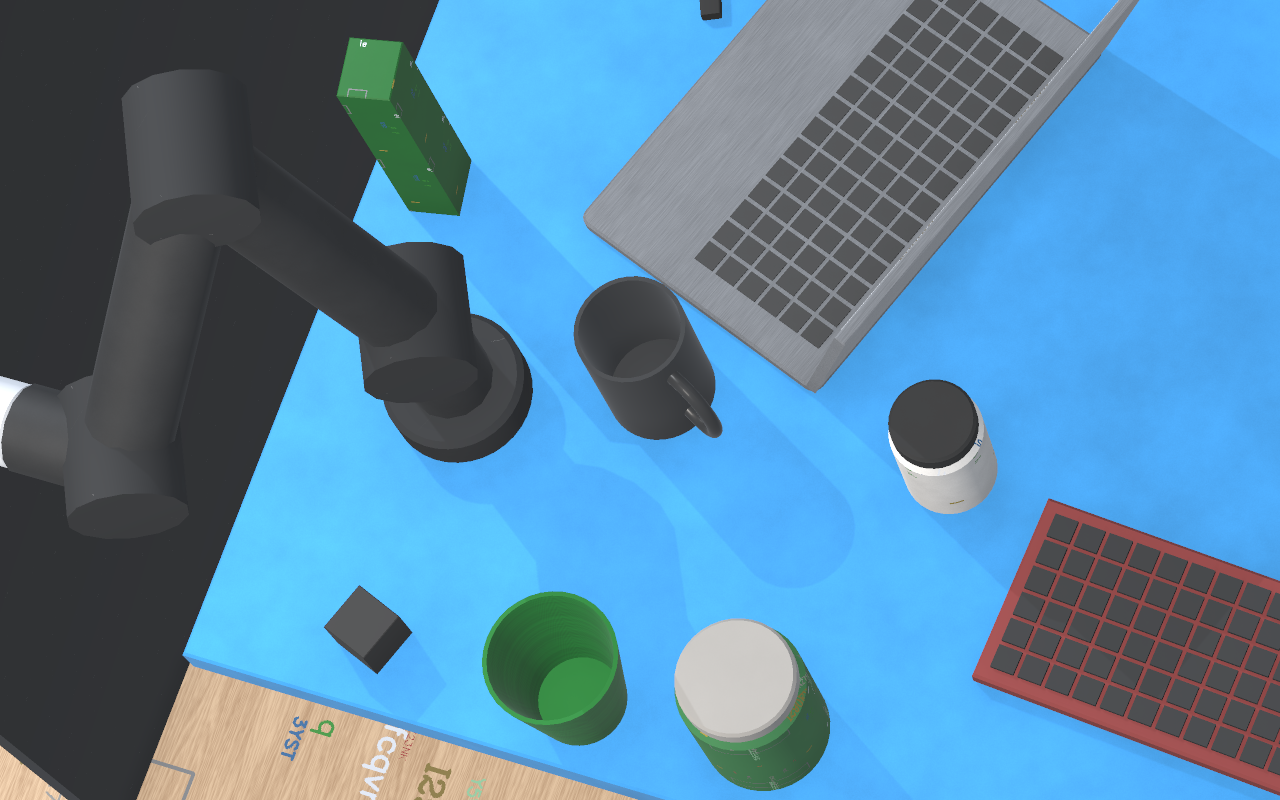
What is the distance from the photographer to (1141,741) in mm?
2620

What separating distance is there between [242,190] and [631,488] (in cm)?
47.0

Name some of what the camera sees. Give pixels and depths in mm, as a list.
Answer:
- mug (646, 359): 2786 mm
- cube (368, 629): 2721 mm

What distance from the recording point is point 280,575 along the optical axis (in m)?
2.787

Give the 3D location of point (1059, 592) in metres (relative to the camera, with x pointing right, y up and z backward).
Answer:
(0.271, -0.124, -2.657)

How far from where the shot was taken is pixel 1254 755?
259.3 cm

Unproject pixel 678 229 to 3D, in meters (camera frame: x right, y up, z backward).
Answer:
(0.026, 0.116, -2.806)

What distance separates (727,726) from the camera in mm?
2558

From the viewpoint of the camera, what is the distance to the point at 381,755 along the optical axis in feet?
11.754

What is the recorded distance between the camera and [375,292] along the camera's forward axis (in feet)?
8.462

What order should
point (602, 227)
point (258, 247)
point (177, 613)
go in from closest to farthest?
point (258, 247), point (602, 227), point (177, 613)

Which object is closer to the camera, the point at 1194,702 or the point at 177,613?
the point at 1194,702

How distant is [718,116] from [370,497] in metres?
0.355

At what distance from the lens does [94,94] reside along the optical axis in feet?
10.432

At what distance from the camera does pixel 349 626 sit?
272.4cm

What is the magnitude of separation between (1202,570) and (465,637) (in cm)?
49.1

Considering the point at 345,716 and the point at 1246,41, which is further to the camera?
the point at 345,716

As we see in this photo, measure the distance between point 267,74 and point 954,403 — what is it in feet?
3.401
